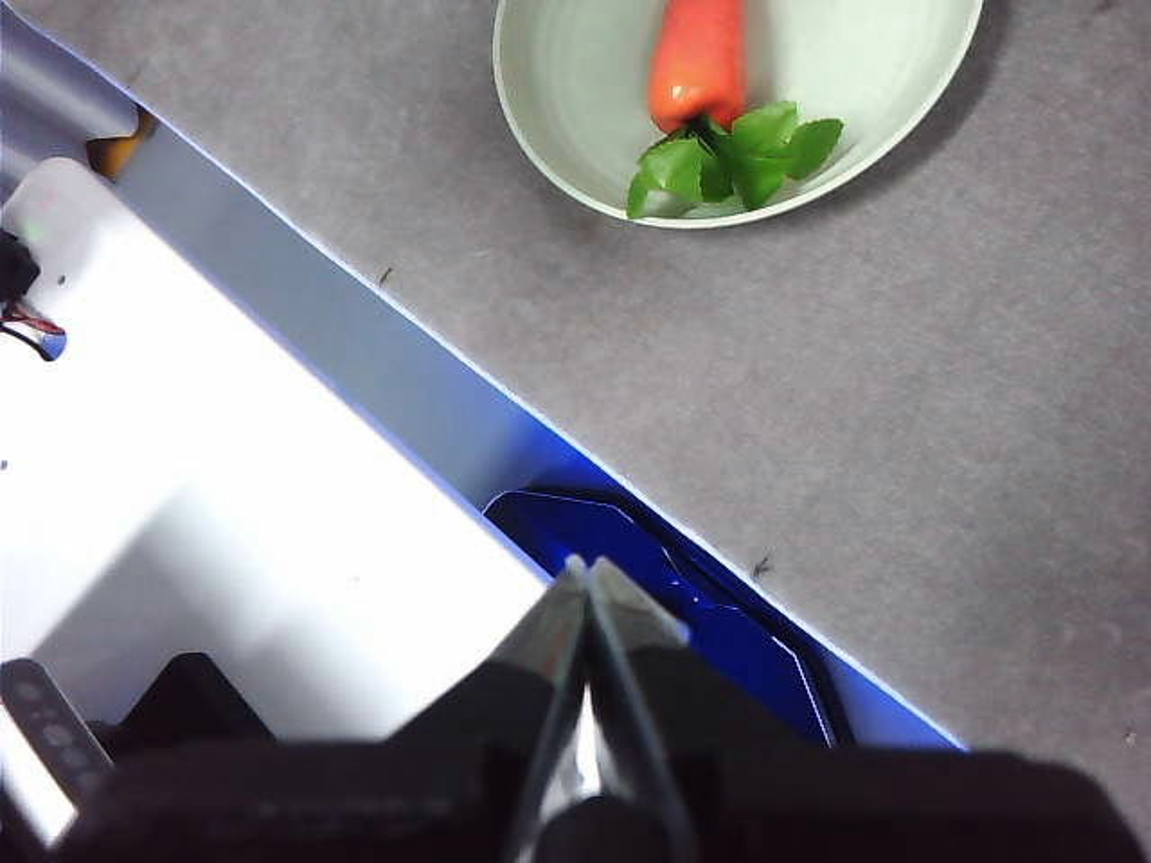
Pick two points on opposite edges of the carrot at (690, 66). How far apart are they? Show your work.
Real size ~ 3.6 cm
Opposite edges: (651, 66), (745, 66)
Apparent size = 745 - 651 = 94 px
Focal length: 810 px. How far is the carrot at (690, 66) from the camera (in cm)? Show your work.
Distance = focal length * real size / apparent size = 810 * 3.6 / 94 = 31.0 cm
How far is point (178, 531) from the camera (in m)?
0.400
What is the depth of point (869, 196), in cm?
32.2
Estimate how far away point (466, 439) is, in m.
1.216
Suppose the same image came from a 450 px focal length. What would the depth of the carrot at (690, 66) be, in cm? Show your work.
Distance = focal length * real size / apparent size = 450 * 3.6 / 94 = 17.2 cm
